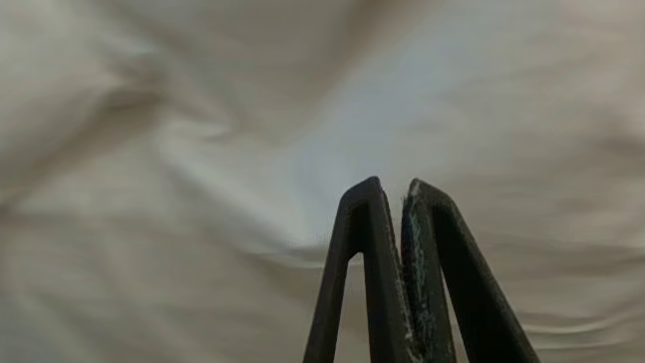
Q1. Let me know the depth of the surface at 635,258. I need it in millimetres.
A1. 260 millimetres.

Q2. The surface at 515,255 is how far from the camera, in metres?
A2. 0.26 metres.

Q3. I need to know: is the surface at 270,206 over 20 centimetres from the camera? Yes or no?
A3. Yes.

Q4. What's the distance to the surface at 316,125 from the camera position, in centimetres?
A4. 30 centimetres.

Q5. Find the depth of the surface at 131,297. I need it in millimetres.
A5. 364 millimetres.

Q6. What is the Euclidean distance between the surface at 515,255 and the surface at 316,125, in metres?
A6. 0.11 metres.

